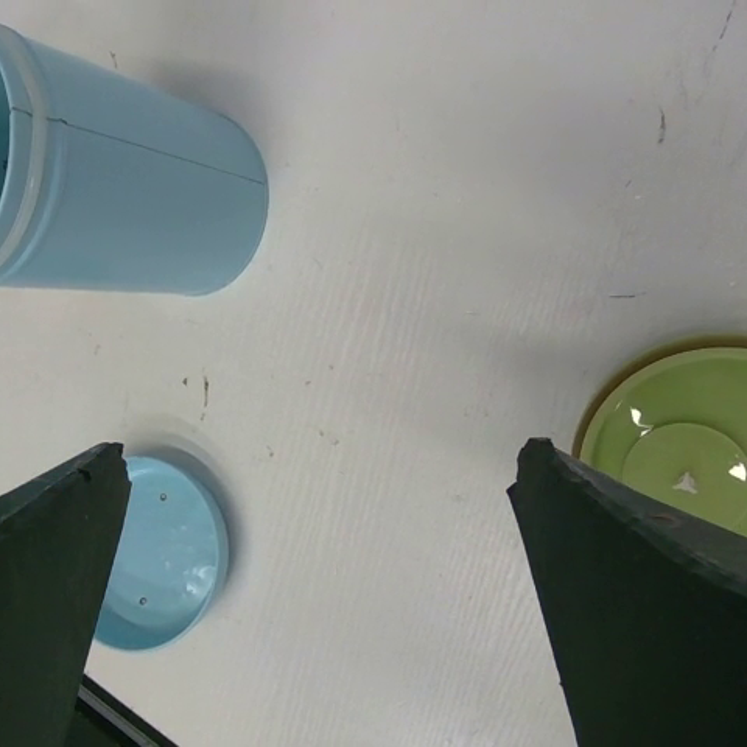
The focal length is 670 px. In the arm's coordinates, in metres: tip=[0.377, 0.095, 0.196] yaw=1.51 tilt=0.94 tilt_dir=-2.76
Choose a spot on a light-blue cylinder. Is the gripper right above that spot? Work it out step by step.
Light-blue cylinder: at (50, 178)
Where the gripper would land: (520, 396)
Error right in the picture ≈ -0.135 m
Error up in the picture ≈ 0.086 m
Picture right, in the arm's axes = (cos(yaw), sin(yaw)) = (cos(1.51), sin(1.51)) = (0.061, 0.998)
Picture up, in the arm's axes = (-sin(yaw), cos(yaw)) = (-0.998, 0.061)
Move = error right × picture right + error up × picture up = -0.135 × (0.061, 0.998) + 0.086 × (-0.998, 0.061) = (-0.094, -0.129) m
Target = tip + move = (0.377, 0.095) + (-0.094, -0.129) = (0.283, -0.034) m
Length of the move = √((-0.094)² + (-0.129)²) = 0.160 m
Lined up (within 0.02 m)? 0.160 ≥ 0.02, so no
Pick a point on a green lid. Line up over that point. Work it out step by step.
Green lid: at (733, 427)
Where the gripper would land: (520, 396)
Error right in the picture ≈ 0.084 m
Error up in the picture ≈ -0.007 m
Picture right, in the arm's axes = (cos(yaw), sin(yaw)) = (cos(1.51), sin(1.51)) = (0.061, 0.998)
Picture up, in the arm's axes = (-sin(yaw), cos(yaw)) = (-0.998, 0.061)
Move = error right × picture right + error up × picture up = 0.084 × (0.061, 0.998) + (-0.007) × (-0.998, 0.061) = (0.012, 0.083) m
Target = tip + move = (0.377, 0.095) + (0.012, 0.083) = (0.389, 0.178) m
Length of the move = √(0.012² + 0.083²) = 0.084 m
Lined up before the move (within 0.02 m)? 0.084 ≥ 0.02, so no
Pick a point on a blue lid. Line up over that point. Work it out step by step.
Blue lid: at (170, 564)
Where the gripper would land: (520, 396)
Error right in the picture ≈ -0.205 m
Error up in the picture ≈ -0.110 m
Picture right, in the arm's axes = (cos(yaw), sin(yaw)) = (cos(1.51), sin(1.51)) = (0.061, 0.998)
Picture up, in the arm's axes = (-sin(yaw), cos(yaw)) = (-0.998, 0.061)
Move = error right × picture right + error up × picture up = -0.205 × (0.061, 0.998) + (-0.110) × (-0.998, 0.061) = (0.097, -0.211) m
Target = tip + move = (0.377, 0.095) + (0.097, -0.211) = (0.474, -0.116) m
Length of the move = √(0.097² + (-0.211)²) = 0.232 m
Lined up before the move (within 0.02 m)? 0.232 ≥ 0.02, so no
